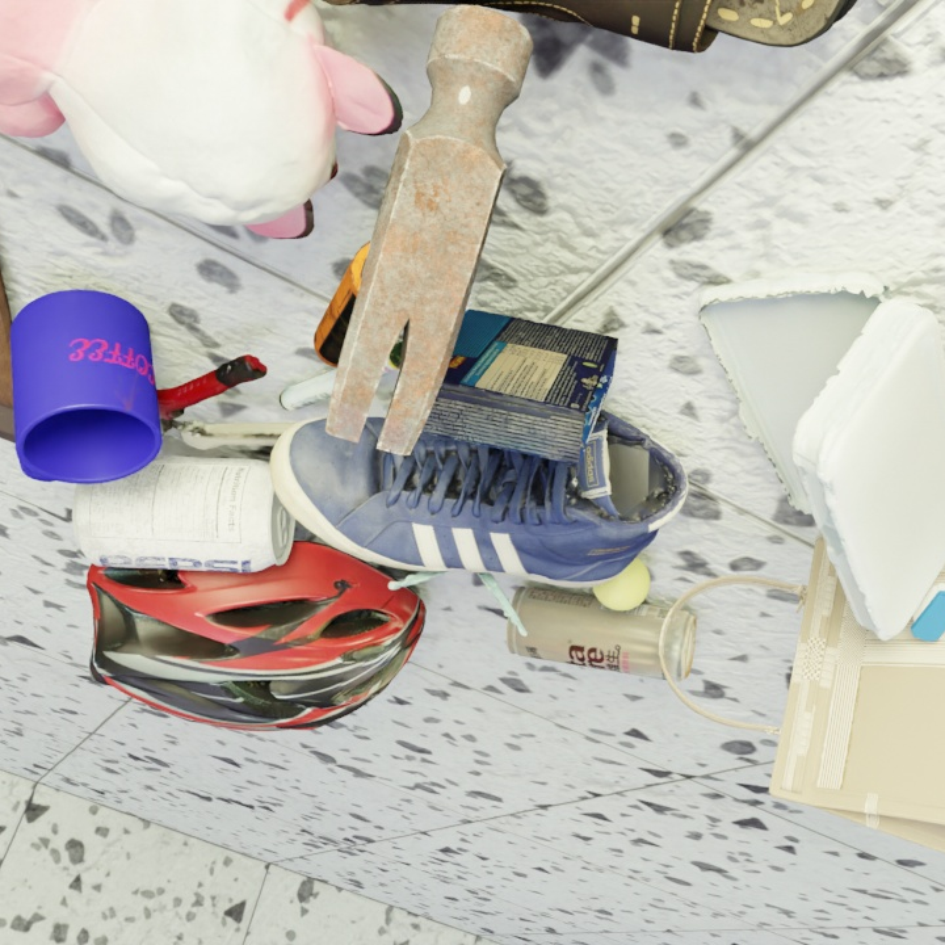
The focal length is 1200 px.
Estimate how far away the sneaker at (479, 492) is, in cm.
68.7
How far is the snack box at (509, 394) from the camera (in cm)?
56.4
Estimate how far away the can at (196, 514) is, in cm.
82.9
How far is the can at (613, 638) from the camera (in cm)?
90.4
